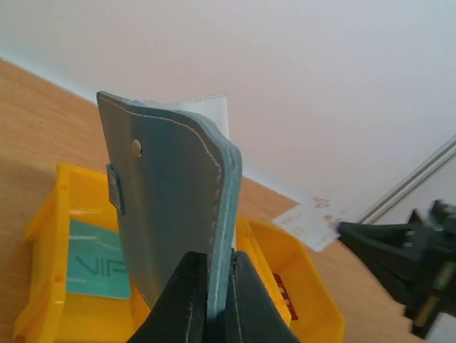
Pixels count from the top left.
- Move the jaws to point at the teal card @ <96, 272>: how far each way? A rough figure will do.
- 11 centimetres left and 19 centimetres down.
- Robot, how far forward along the approach axis is the teal card @ <96, 272> from your fingertips? A rough figure will do.
- 19 centimetres.
